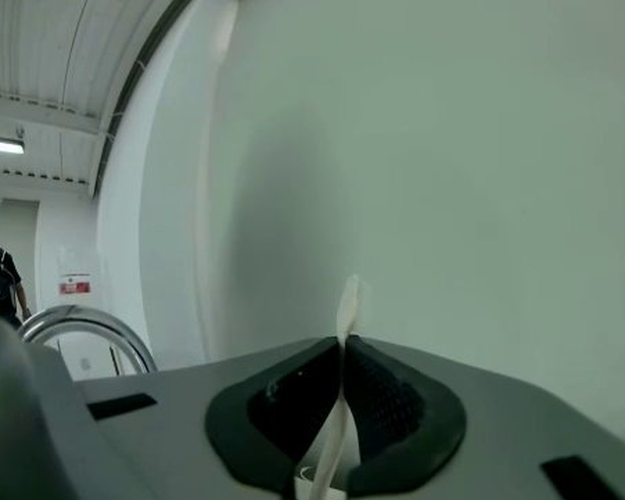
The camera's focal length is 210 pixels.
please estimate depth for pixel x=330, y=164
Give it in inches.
11.8
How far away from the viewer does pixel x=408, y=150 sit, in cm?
23.4
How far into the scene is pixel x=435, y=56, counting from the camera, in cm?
20.1
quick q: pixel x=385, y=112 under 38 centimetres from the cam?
Yes
